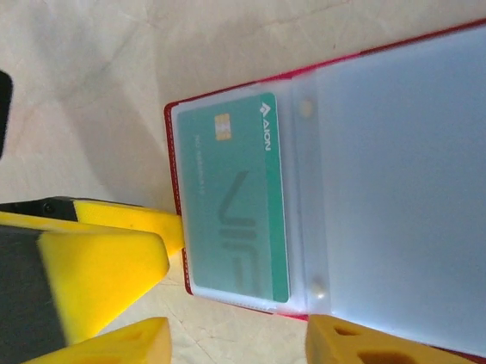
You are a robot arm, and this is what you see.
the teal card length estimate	3 in
